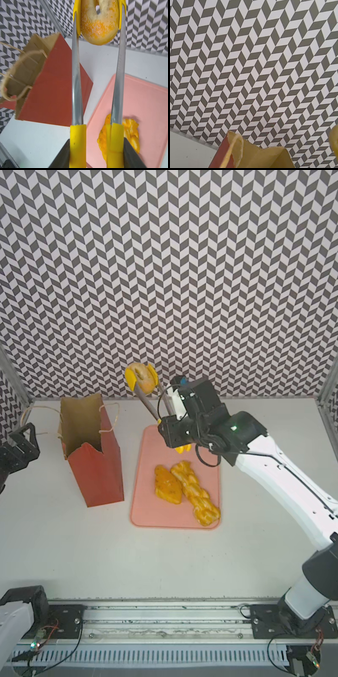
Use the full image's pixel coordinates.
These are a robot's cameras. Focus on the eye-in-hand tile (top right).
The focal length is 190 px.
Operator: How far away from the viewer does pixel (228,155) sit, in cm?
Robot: 25.1 centimeters
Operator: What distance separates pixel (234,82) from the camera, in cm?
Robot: 52.0 centimeters
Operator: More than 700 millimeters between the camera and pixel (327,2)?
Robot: no
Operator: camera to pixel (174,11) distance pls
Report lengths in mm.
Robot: 423 millimeters
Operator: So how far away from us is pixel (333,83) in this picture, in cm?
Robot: 57.0 centimeters
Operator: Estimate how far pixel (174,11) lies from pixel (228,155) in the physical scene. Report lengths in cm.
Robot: 33.7 centimeters
